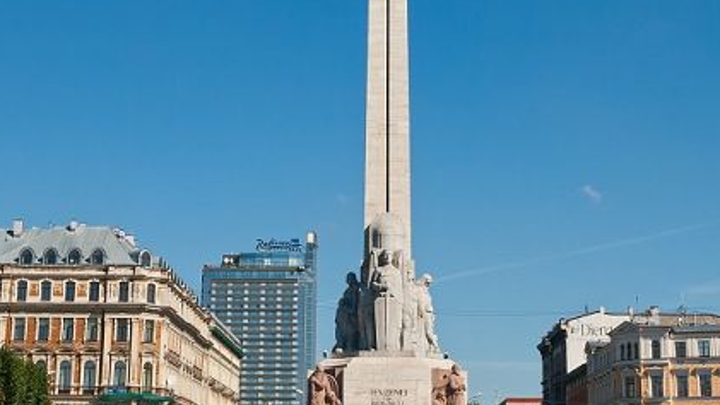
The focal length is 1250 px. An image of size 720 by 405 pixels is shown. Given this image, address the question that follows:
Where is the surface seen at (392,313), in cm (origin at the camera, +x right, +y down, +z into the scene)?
(121, 409, 4651)

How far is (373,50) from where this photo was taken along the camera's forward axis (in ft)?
171

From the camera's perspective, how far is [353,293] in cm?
4817

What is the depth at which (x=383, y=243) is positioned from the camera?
48.7m

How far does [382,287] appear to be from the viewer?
46.6 metres

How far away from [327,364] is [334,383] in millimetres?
848

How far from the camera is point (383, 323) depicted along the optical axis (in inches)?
1825

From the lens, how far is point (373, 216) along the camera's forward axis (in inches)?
1960

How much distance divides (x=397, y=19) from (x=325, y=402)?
1676 cm

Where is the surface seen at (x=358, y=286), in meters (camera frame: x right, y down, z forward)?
(-0.05, 3.20, 48.34)

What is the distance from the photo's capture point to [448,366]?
150 ft

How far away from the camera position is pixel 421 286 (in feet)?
159

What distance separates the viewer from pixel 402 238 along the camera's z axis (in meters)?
49.5

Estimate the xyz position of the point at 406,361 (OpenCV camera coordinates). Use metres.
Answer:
(1.67, 5.68, 45.14)
